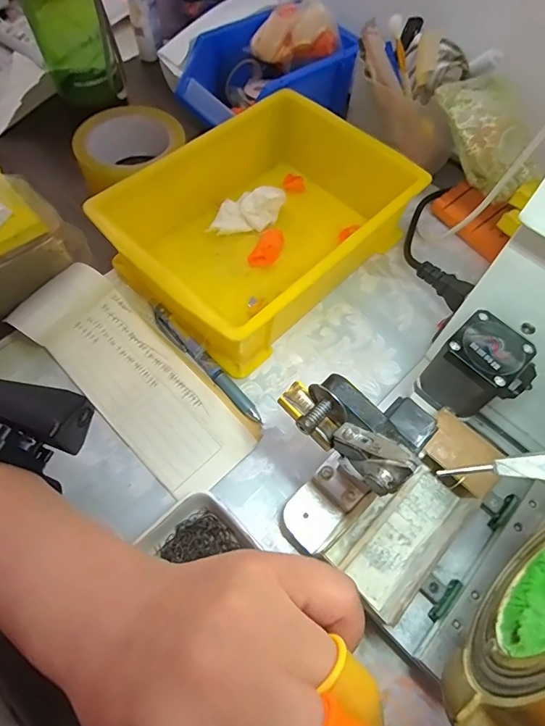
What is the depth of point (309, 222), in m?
0.35
